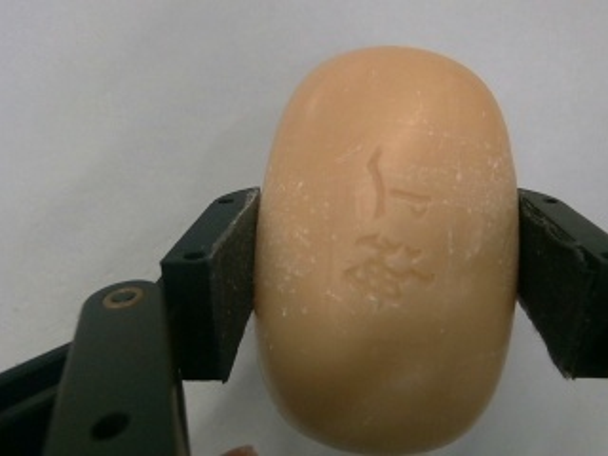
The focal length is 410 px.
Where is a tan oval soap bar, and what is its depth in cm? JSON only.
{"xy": [386, 232], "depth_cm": 7.4}
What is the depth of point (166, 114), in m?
0.135
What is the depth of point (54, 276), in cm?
12.6
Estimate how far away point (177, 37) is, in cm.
14.0
